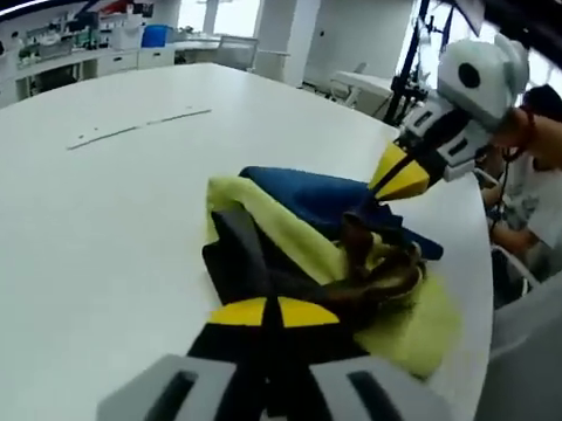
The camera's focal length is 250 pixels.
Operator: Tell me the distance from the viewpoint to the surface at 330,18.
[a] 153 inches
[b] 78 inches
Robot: a
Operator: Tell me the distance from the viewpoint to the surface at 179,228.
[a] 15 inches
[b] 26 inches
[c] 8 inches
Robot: c
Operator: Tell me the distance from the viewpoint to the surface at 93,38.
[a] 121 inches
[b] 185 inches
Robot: a
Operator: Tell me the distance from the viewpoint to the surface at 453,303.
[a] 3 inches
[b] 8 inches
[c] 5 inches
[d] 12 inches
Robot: b
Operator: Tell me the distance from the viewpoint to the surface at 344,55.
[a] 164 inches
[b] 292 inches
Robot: a
